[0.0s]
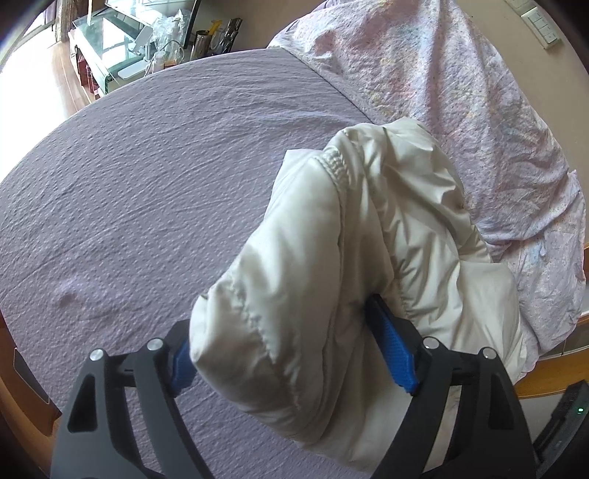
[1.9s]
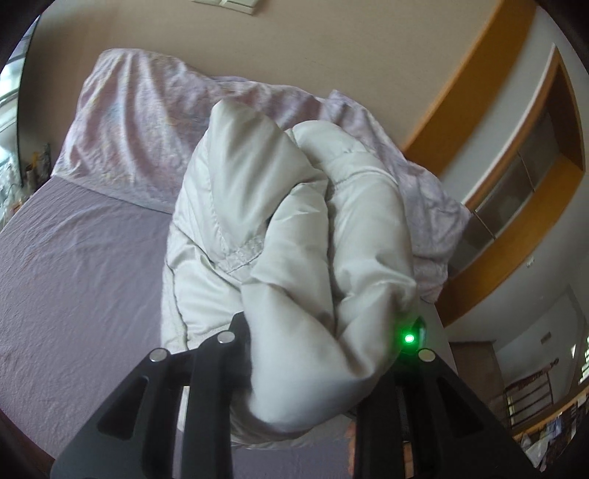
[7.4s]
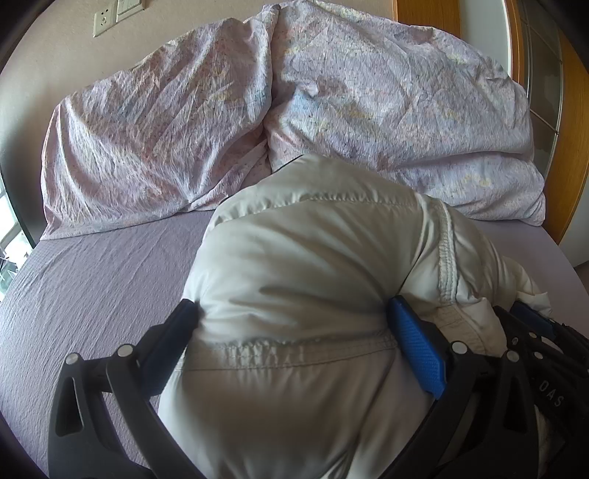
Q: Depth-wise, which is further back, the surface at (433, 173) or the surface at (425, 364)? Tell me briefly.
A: Probably the surface at (433, 173).
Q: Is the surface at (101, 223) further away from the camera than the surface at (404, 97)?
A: Yep.
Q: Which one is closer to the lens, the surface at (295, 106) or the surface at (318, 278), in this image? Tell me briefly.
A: Should be the surface at (318, 278).
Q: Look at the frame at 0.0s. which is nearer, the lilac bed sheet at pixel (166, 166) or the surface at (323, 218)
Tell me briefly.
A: The surface at (323, 218) sits closer.
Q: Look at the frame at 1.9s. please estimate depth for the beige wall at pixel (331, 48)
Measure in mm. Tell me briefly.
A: I'd say 373 mm.
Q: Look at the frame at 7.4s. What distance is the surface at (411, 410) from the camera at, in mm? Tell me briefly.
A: The surface at (411, 410) sits about 62 mm away.
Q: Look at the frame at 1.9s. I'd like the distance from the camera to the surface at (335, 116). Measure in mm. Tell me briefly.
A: Roughly 425 mm.
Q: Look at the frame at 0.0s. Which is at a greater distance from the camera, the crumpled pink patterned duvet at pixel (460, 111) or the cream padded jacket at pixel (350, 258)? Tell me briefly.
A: The crumpled pink patterned duvet is farther.
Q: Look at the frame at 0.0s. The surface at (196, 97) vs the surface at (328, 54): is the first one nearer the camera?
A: Yep.
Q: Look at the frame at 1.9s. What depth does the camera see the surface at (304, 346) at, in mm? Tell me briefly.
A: Looks like 63 mm.
